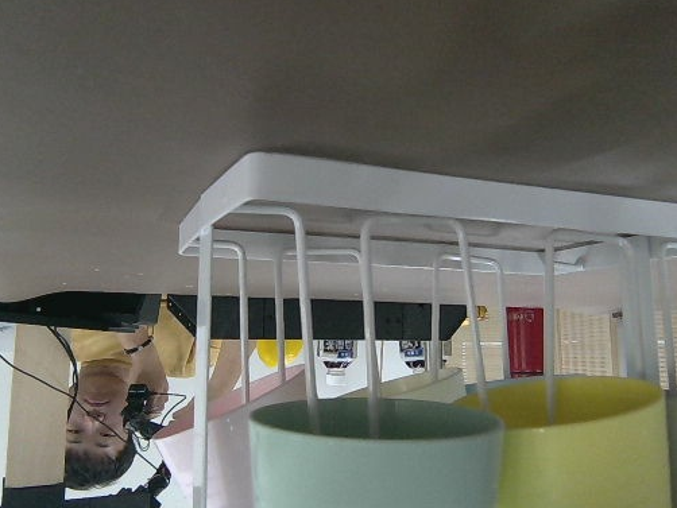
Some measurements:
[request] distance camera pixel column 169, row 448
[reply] The depth is 260 mm.
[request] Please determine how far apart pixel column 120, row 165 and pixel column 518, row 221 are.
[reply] It's about 135 mm.
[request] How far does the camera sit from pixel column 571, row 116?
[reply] Approximately 159 mm.
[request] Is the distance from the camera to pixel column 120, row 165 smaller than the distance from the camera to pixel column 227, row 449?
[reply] Yep.
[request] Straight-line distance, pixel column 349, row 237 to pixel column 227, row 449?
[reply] Somewhere around 129 mm.
